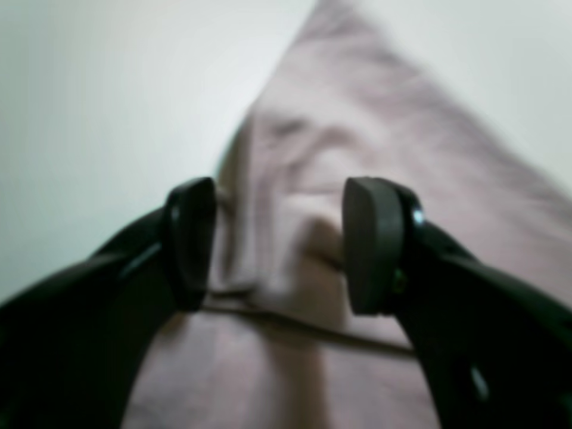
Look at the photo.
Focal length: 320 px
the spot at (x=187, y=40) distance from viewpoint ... 0.155 metres
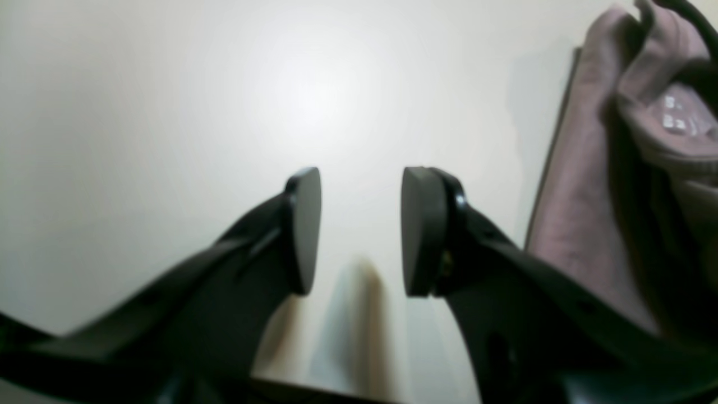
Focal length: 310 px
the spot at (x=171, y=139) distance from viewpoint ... 0.145 metres
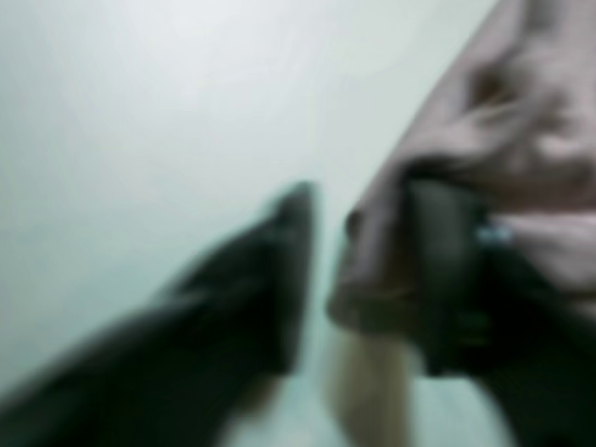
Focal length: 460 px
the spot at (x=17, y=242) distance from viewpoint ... 0.102 metres
